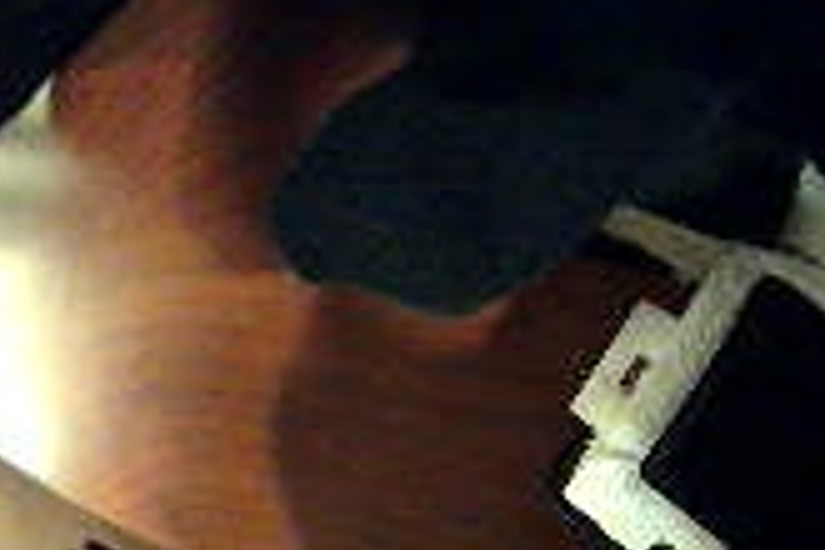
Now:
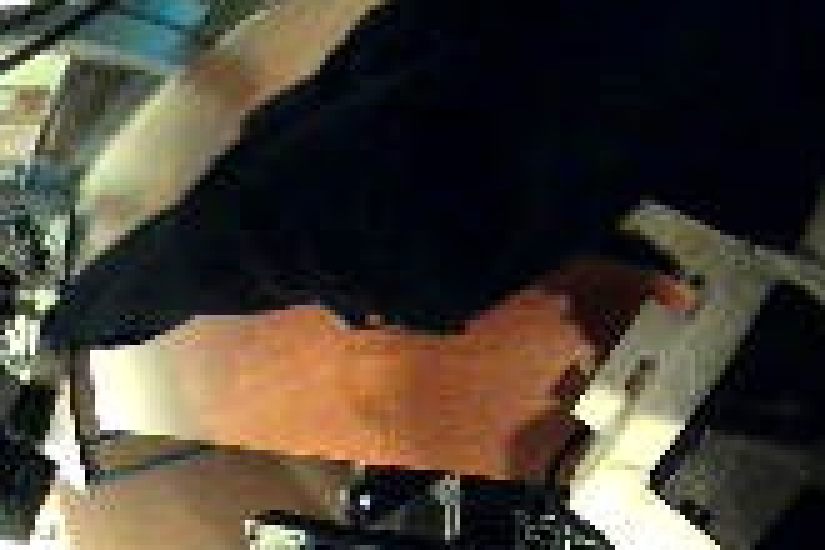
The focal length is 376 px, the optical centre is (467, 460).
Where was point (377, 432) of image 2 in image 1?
[142, 474]
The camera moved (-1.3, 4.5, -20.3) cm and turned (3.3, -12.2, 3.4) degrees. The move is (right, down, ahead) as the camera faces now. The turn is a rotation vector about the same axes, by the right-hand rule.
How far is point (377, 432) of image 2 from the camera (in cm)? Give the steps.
Match in image 1: (142, 474)
Lens distortion: too large to triangulate
Depth ≈ 34.1 cm
